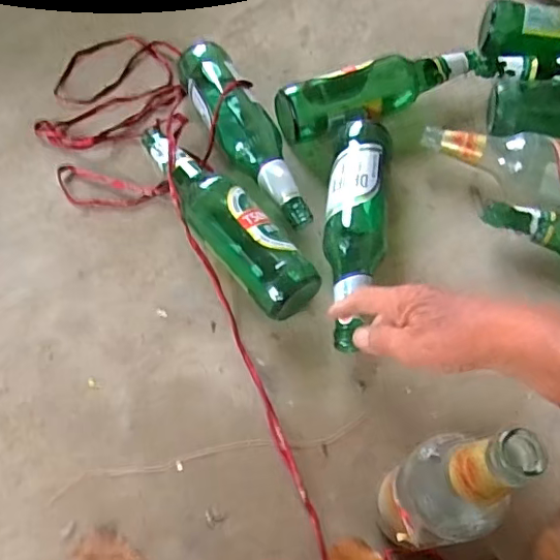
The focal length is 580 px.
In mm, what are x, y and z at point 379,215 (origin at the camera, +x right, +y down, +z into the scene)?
(108, -70, 626)

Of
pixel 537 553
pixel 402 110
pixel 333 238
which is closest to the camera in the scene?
pixel 537 553

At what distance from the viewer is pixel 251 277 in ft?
1.923

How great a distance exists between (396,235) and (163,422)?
1.060ft

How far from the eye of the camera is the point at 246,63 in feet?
2.572

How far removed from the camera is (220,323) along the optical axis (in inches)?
23.74

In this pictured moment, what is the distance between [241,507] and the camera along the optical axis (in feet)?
1.723

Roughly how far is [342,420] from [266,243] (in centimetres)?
18.8

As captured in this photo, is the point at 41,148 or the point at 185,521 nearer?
the point at 185,521

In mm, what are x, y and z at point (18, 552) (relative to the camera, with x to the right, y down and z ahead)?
(-228, 237, 506)

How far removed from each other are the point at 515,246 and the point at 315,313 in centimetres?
24.0

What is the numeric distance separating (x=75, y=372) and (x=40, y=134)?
1.039 ft

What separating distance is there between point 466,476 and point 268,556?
0.808ft

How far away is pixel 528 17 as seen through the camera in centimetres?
75.5

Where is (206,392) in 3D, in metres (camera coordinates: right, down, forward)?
(-0.073, 0.111, 0.574)

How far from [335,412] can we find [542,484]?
0.203 metres

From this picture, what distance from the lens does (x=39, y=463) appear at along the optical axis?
53.7 centimetres

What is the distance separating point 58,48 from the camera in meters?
0.791

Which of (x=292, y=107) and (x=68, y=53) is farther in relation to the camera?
(x=68, y=53)

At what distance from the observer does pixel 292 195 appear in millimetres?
638

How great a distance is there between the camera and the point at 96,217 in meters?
0.662

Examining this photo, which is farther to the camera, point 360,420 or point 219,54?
point 219,54

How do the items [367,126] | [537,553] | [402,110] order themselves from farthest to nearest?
[402,110], [367,126], [537,553]
